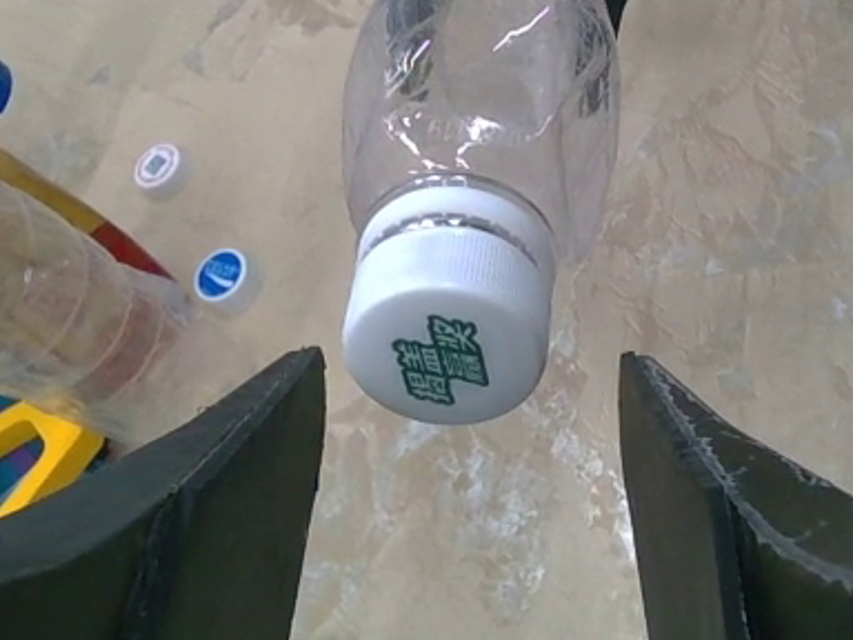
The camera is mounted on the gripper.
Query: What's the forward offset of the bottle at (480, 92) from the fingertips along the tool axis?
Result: About 1.3 inches, forward only.
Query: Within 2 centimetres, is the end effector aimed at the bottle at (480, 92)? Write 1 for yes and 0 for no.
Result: 0
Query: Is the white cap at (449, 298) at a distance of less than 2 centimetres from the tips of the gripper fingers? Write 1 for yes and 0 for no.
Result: 0
